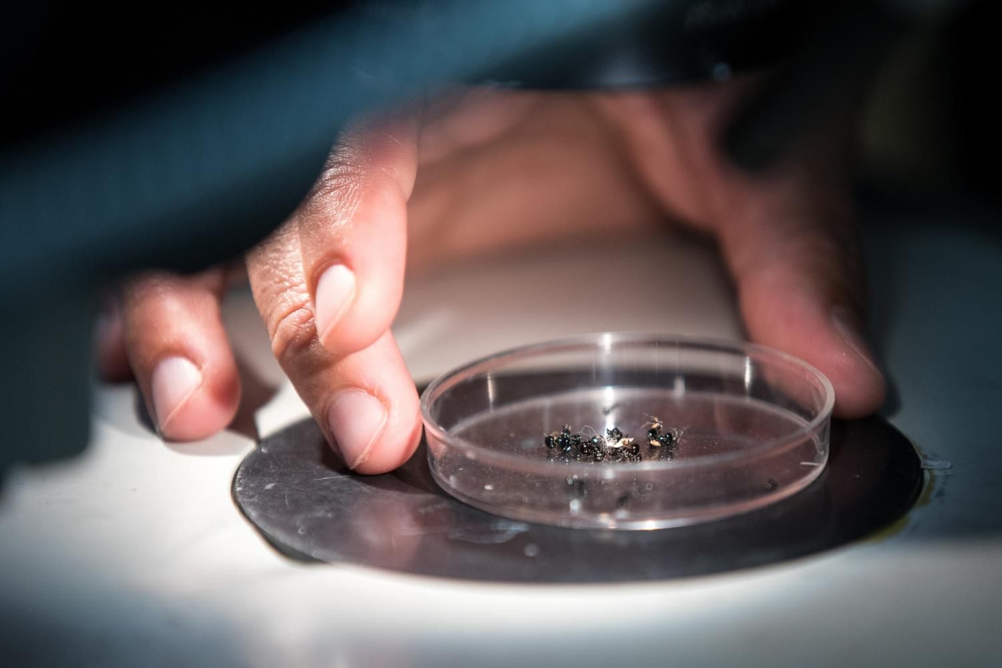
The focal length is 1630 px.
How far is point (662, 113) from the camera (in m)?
0.367
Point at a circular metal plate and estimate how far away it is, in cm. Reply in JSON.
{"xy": [544, 553], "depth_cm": 21.2}
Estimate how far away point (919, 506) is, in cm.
22.1
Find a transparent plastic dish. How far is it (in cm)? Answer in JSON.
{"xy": [628, 389], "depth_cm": 26.9}
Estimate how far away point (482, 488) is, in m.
0.226
